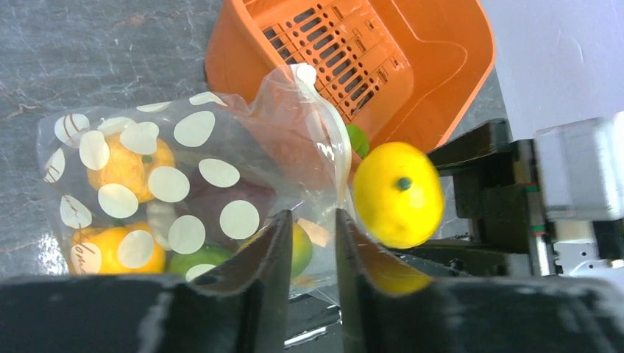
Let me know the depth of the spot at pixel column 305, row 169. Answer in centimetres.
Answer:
About 19.1 cm from the camera.
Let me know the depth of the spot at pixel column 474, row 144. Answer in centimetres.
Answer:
About 20.4 cm from the camera.
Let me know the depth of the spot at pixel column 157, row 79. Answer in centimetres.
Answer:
About 36.3 cm from the camera.
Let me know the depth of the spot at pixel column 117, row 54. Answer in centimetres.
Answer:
About 34.6 cm from the camera.
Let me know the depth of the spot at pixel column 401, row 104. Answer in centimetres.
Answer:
About 55.4 cm from the camera.
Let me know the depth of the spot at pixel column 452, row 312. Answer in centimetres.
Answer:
About 3.1 cm from the camera.
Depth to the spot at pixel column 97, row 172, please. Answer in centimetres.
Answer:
Its depth is about 22.5 cm.
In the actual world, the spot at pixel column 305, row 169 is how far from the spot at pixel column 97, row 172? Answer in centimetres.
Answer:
approx 15.4 cm
